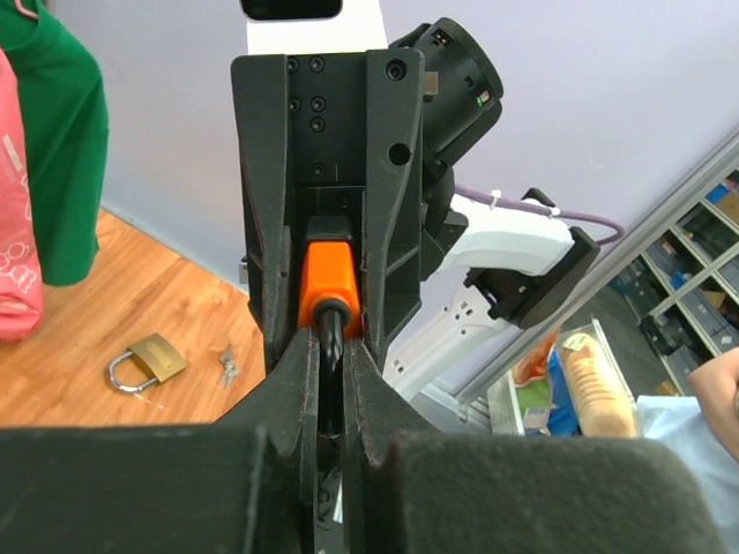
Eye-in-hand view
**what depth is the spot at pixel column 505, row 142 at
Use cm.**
Estimated at 74.9 cm.

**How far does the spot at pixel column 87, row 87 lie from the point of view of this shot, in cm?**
That's 43.3 cm.

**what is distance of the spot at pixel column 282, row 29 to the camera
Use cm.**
The spot at pixel column 282, row 29 sits about 20.1 cm away.

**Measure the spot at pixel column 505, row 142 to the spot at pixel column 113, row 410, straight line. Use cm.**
They're about 64.3 cm apart.

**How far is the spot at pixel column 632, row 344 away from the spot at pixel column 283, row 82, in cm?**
I get 489.9 cm.

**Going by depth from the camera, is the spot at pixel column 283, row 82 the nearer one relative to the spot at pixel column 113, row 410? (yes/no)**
yes

